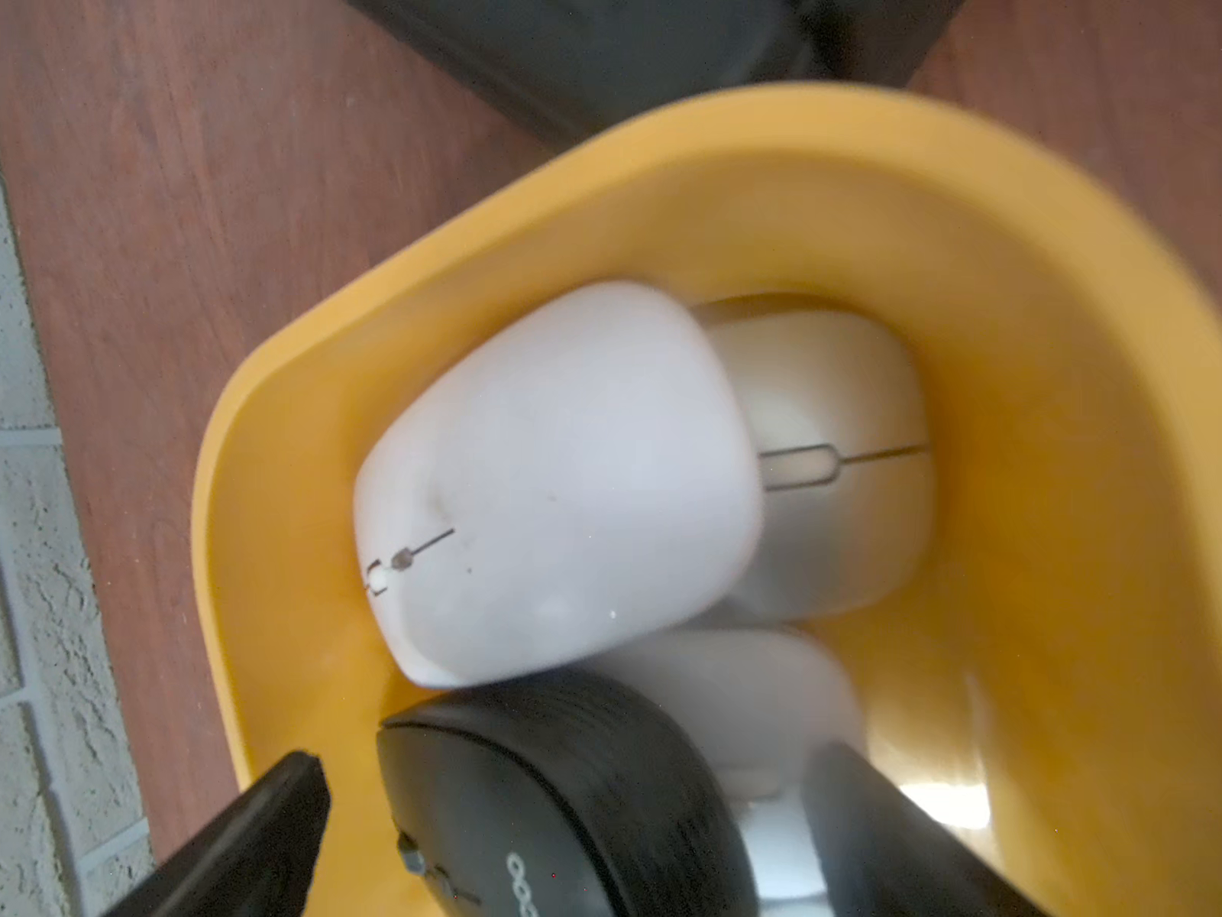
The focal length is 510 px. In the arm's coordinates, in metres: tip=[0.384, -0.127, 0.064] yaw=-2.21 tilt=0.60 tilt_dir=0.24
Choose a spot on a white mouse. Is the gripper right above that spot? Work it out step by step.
White mouse: pixel (819, 371)
Going straight down, the gripper lands at: (572, 762)
Offset right in the image ~ 0.038 m
Offset up in the image ~ 0.068 m
Image right, in the arm's axes = (cos(yaw), sin(yaw)) = (cos(-2.21), sin(-2.21)) = (-0.597, -0.803)
Image up, in the arm's axes = (-sin(yaw), cos(yaw)) = (0.803, -0.597)
Move = offset right * image right + offset up * image up = 0.038 * (-0.597, -0.803) + 0.068 * (0.803, -0.597) = (0.032, -0.071) m
Goal = tip + move = (0.384, -0.127) + (0.032, -0.071) = (0.416, -0.198) m
Distance to move = sqrt(0.032**2 + (-0.071)**2) = 0.078 m
Lined up (within 0.02 m)? 0.078 >= 0.02, so no
